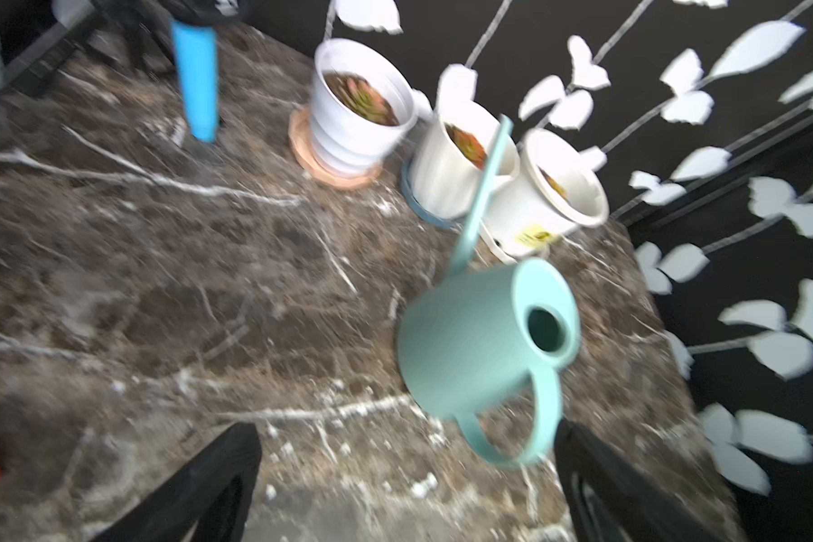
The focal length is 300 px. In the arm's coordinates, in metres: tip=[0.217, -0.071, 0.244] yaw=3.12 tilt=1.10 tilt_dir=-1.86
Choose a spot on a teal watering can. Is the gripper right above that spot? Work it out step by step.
Teal watering can: pixel (490, 330)
Going straight down, the gripper lands at: (287, 457)
Error right in the image ≈ 0.123 m
Error up in the image ≈ 0.083 m
Image right, in the arm's axes = (cos(yaw), sin(yaw)) = (cos(3.12), sin(3.12)) = (-1.000, 0.022)
Image up, in the arm's axes = (-sin(yaw), cos(yaw)) = (-0.022, -1.000)
Move = error right × image right + error up × image up = 0.123 × (-1.000, 0.022) + 0.083 × (-0.022, -1.000) = (-0.125, -0.080) m
Target = tip + move = (0.217, -0.071) + (-0.125, -0.080) = (0.092, -0.151) m
Length of the move = √((-0.125)² + (-0.080)²) = 0.148 m
Lined up (within 0.02 m)? 0.148 ≥ 0.02, so no
